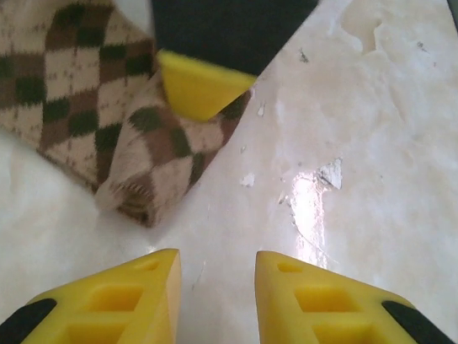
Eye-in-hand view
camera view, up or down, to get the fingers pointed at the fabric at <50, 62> up
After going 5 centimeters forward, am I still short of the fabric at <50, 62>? yes
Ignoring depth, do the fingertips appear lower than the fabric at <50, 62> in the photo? yes
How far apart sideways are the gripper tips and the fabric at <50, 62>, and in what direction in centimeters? left: 7.6 centimeters
